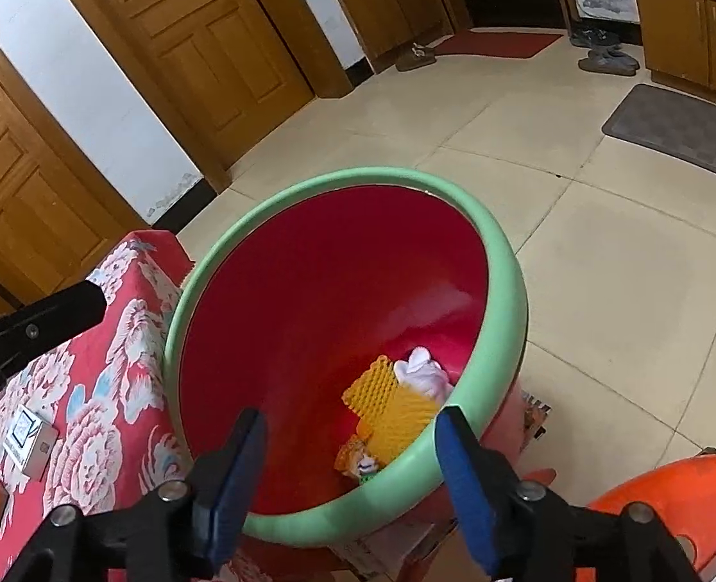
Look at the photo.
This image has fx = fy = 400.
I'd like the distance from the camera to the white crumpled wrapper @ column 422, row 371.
about 39.7 cm

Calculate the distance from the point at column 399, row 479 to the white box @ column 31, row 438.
about 29.2 cm

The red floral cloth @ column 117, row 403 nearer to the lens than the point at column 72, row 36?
yes

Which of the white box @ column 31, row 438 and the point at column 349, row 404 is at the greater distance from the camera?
the point at column 349, row 404

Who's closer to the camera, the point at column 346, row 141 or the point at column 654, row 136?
the point at column 654, row 136

